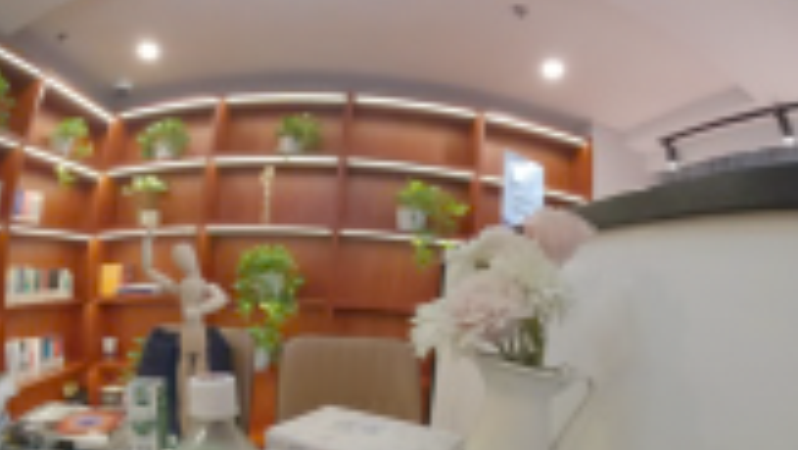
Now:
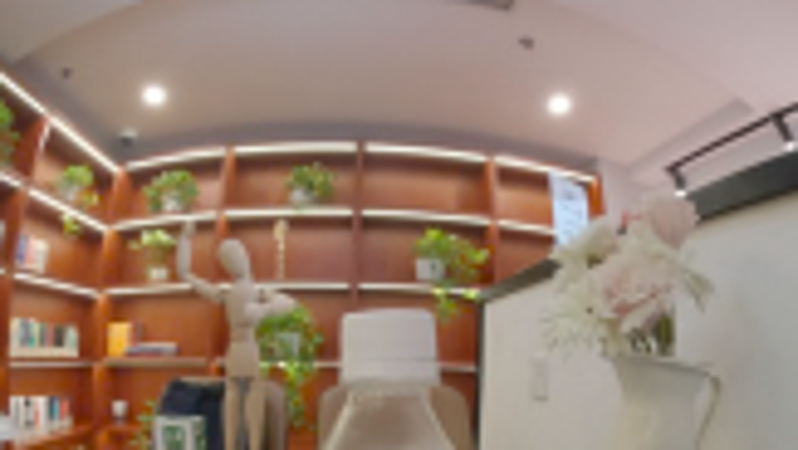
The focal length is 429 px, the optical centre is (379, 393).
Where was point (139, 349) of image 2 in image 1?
[129, 290]
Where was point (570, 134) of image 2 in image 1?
[563, 97]
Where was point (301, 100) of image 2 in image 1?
[292, 53]
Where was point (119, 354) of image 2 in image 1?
[110, 294]
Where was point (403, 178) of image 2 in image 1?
[392, 129]
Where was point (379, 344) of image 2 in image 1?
[196, 399]
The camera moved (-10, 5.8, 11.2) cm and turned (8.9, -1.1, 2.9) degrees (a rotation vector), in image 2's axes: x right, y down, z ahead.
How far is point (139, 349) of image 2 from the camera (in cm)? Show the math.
In image 1: (129, 290)
Lens distortion: too large to triangulate
Depth ≈ 228.6 cm
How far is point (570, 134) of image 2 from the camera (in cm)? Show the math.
In image 1: (563, 97)
Lens distortion: too large to triangulate
Depth ≈ 214.8 cm
